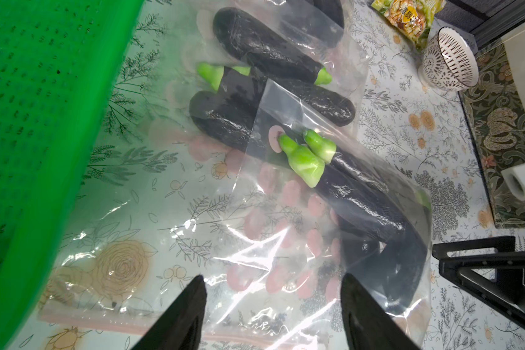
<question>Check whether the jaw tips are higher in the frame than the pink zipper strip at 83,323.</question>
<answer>yes</answer>
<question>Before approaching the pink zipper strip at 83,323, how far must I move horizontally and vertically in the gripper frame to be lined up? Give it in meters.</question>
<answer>0.146 meters to the left and 0.087 meters down</answer>
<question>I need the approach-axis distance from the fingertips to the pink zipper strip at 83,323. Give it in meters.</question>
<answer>0.030 meters</answer>
